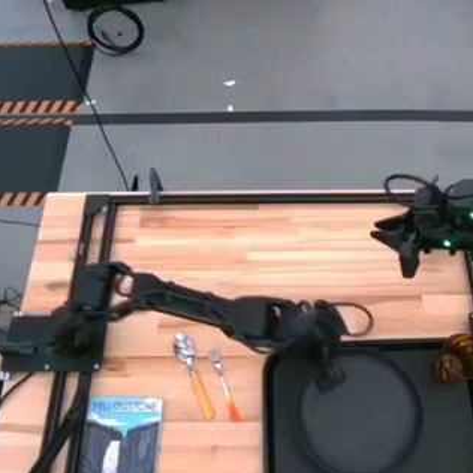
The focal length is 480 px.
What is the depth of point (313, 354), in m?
0.871
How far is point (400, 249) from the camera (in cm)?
75.4
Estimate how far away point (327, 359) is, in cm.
88.5
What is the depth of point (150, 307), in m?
0.694
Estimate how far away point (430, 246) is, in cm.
79.8
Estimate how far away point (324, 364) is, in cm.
86.6
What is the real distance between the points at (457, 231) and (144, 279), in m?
0.490
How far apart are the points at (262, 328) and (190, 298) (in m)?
0.124
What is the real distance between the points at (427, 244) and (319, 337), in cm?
24.0
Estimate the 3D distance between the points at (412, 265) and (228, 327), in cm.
30.7
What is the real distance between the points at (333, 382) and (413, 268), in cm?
24.6
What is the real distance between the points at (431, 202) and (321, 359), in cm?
34.0
